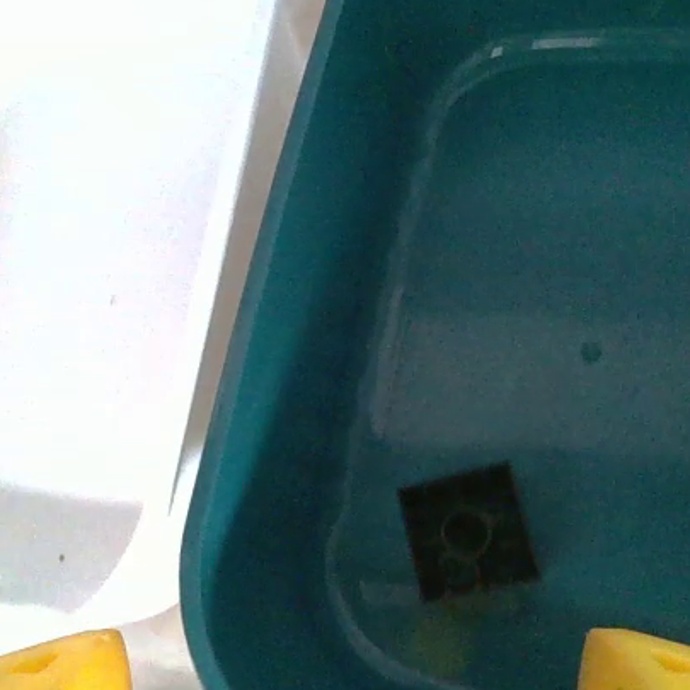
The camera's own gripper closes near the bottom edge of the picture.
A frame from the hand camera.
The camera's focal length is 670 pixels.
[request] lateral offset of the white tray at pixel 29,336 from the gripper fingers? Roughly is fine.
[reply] 13 centimeters left
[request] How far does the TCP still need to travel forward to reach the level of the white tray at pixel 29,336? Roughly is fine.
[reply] 19 centimeters
